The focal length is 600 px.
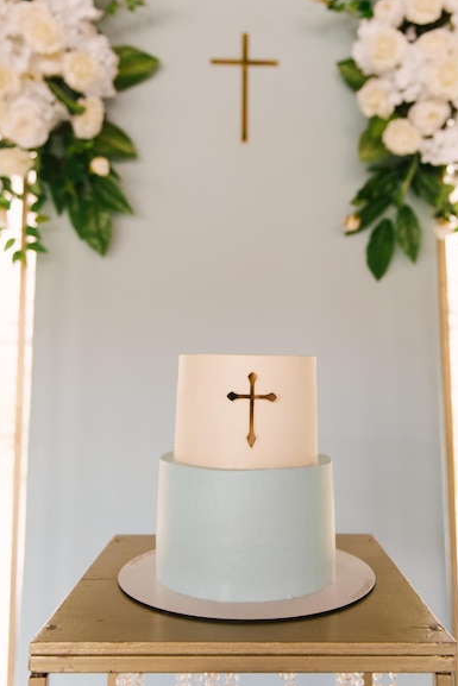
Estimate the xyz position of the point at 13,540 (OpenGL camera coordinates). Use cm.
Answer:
(-44, -40, -123)

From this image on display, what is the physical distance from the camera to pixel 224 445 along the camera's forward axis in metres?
0.73

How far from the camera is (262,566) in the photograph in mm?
695

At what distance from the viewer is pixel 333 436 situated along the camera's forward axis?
1299 mm

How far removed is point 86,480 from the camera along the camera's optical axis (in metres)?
1.28

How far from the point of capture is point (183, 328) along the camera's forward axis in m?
1.32

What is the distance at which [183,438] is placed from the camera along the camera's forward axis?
769mm

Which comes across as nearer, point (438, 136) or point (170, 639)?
point (170, 639)

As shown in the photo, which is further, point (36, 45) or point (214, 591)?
point (36, 45)

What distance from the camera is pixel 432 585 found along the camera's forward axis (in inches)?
49.9

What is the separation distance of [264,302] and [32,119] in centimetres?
60

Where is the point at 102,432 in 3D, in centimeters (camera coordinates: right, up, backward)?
(-27, -19, -129)

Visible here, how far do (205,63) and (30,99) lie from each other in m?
0.40

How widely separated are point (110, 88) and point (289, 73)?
16.0 inches

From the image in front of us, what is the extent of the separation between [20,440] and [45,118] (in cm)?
66

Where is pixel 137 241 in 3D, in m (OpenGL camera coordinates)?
(-0.20, 0.22, -1.33)

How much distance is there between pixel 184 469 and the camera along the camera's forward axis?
2.37 ft

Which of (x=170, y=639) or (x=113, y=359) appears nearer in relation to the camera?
(x=170, y=639)

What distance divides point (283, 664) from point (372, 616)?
125 mm

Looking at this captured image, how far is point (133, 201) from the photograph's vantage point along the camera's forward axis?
4.38ft

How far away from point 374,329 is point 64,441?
709 millimetres
